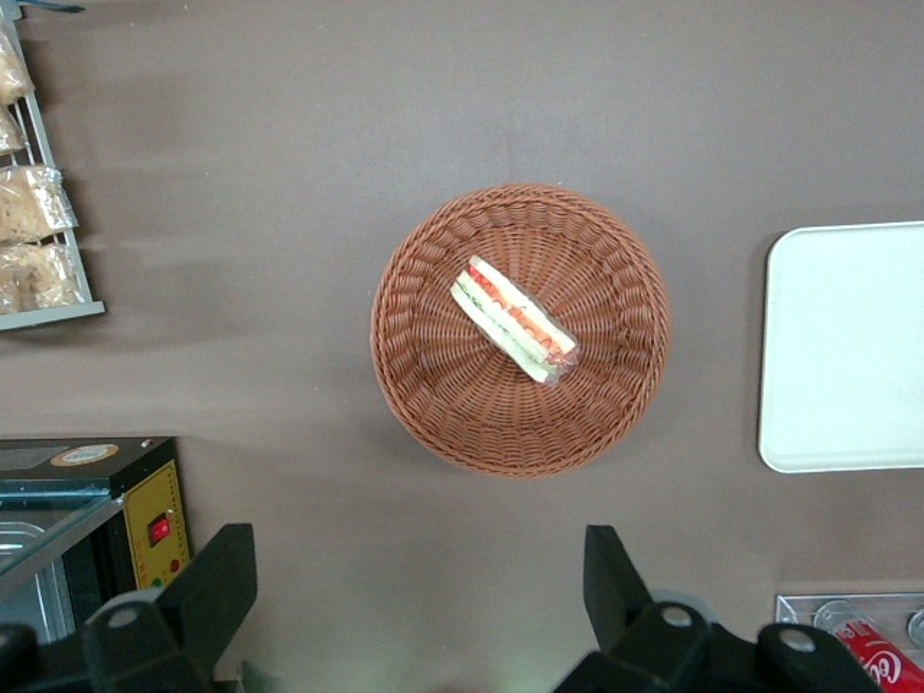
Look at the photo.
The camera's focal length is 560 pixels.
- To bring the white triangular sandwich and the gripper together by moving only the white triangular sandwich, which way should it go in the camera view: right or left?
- left
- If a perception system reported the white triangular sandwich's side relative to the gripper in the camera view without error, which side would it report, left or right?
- right
